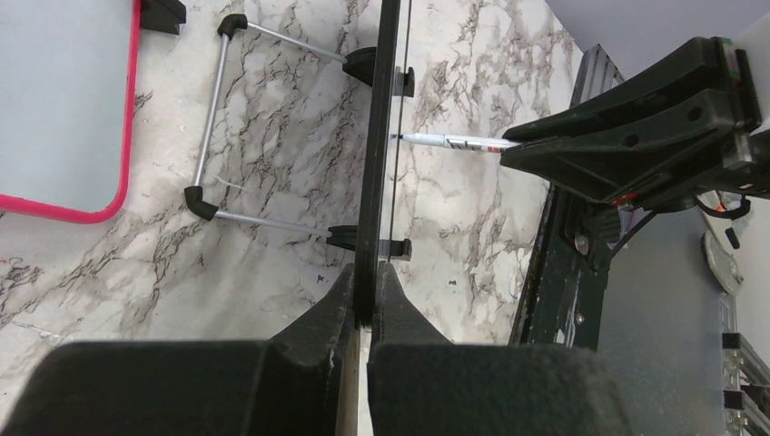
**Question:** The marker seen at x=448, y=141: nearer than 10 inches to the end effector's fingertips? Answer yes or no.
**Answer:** Yes

